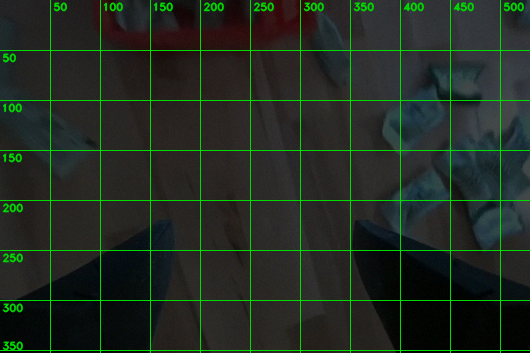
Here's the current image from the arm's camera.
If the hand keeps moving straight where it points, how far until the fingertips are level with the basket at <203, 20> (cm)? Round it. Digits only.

13

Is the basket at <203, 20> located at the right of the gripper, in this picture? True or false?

False.

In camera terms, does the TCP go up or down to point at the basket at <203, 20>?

up

